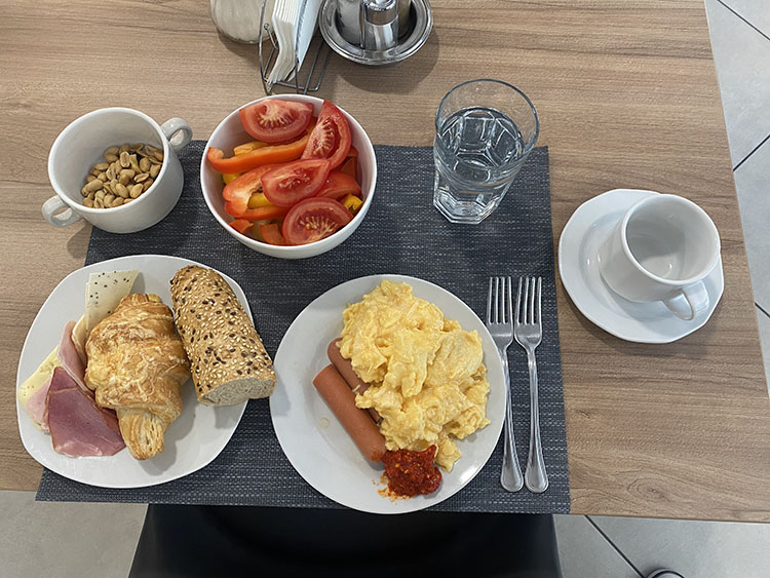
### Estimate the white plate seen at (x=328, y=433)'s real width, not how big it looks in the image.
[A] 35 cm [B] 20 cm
B

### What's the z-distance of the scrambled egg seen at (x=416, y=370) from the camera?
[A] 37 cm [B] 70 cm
B

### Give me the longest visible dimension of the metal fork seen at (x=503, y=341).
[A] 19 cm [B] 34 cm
A

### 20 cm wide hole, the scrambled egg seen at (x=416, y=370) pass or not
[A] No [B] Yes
B

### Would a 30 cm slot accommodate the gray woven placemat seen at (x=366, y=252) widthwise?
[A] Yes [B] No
B

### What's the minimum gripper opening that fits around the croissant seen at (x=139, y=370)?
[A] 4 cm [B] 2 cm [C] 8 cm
C

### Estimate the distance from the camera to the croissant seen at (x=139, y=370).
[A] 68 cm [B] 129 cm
A

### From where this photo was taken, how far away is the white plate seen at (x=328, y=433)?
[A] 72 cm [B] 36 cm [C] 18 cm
A

